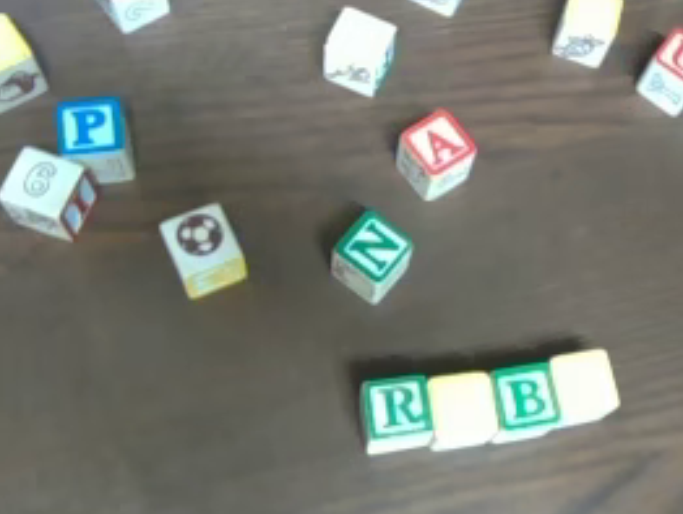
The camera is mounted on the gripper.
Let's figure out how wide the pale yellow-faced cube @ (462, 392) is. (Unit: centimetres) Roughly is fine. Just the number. 3
